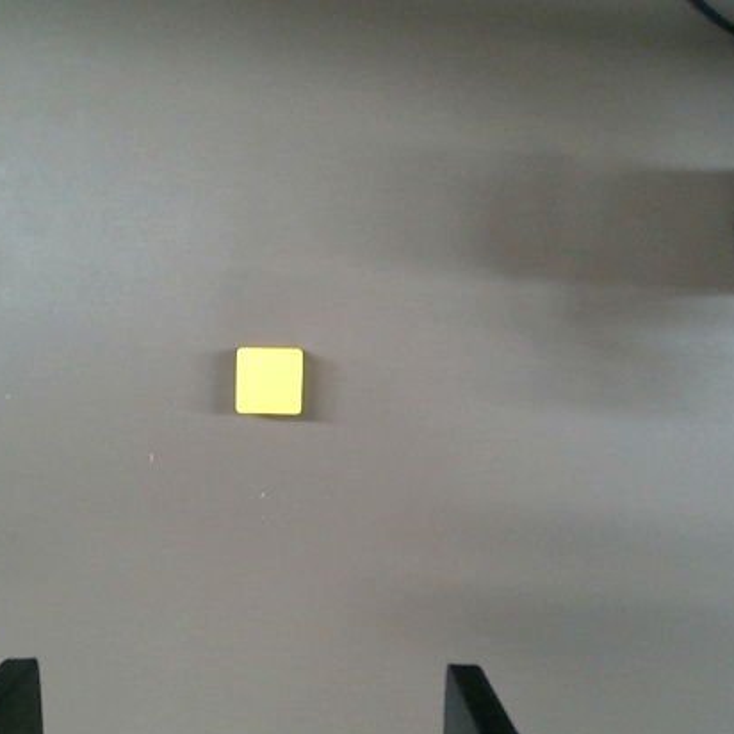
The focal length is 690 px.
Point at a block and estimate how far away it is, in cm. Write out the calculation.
Pixel: (269, 382)
Endpoints: (234, 382), (305, 382)
Size in pixels = 305 − 234 = 71 px
Actual size ≈ 5.4 cm
Distance from the camera = focal length × actual size / size in pixels = 690 × 5.4 / 71 = 52.5 cm
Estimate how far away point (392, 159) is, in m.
0.550
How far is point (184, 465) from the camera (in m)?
0.581
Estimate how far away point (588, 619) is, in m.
0.589
